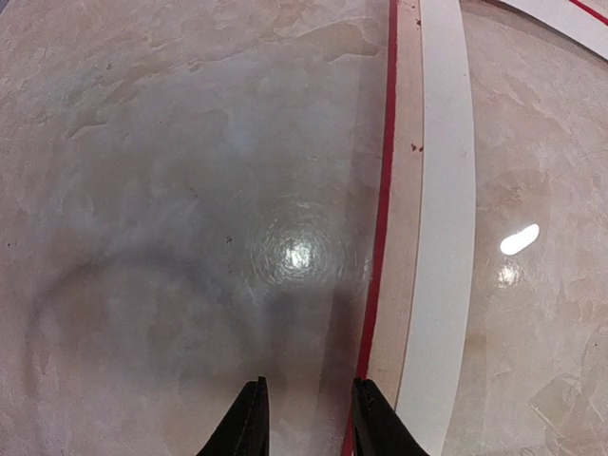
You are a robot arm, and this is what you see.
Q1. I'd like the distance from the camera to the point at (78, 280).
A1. 13.7cm

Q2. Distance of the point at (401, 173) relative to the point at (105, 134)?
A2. 15.0cm

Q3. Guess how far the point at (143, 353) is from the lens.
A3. 13.1cm

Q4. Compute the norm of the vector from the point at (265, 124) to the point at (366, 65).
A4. 6.2cm

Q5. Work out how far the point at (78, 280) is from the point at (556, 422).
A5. 25.8cm

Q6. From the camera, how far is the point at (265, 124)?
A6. 15.1cm

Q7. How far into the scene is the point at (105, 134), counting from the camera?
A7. 15.1cm

